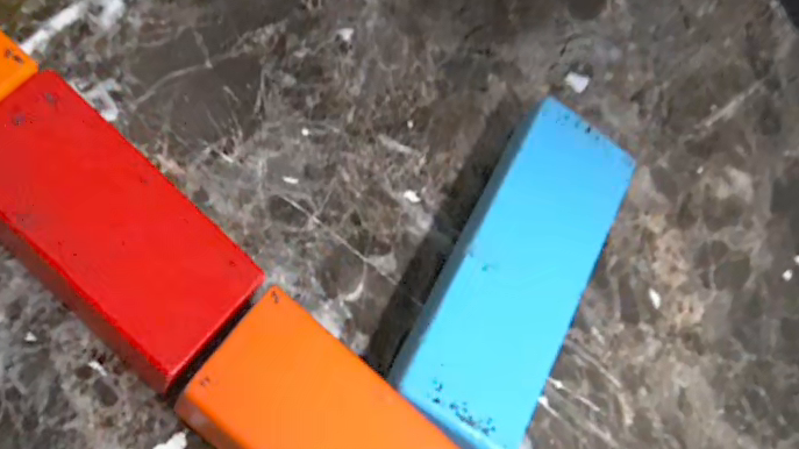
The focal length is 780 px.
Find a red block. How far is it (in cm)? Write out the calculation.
Position in the image: (49, 176)
Edges: (43, 281), (154, 166)
Size in the image = sqrt((154 - 43)^2 + (281 - 166)^2) = 160 px
Real size: about 3.1 cm
Distance from the camera = focal length * real size / size in the image = 780 * 3.1 / 160 = 15.1 cm
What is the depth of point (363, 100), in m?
0.198
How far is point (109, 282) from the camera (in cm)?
15.0
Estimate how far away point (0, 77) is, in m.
0.156
